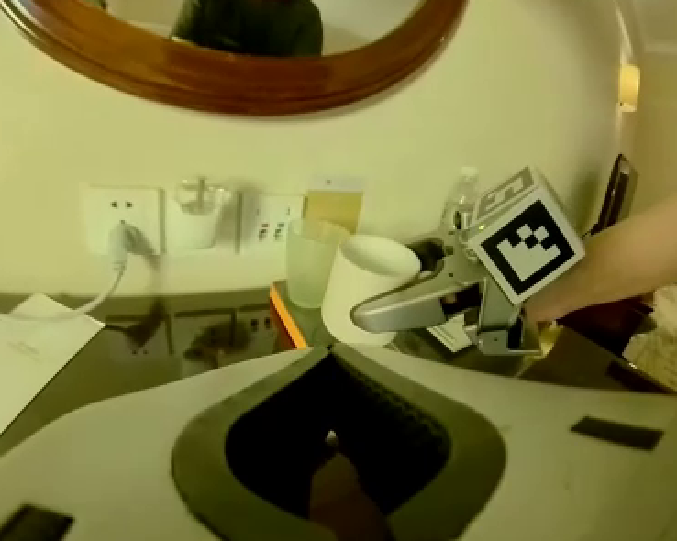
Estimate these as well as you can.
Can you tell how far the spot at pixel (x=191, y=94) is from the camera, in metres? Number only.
0.228

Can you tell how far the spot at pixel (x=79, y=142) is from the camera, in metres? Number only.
0.211

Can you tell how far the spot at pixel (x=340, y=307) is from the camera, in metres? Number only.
0.260

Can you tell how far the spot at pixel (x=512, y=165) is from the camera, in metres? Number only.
0.645

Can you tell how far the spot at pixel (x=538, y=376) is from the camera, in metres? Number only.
0.325

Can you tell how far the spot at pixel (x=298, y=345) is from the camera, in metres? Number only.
0.306

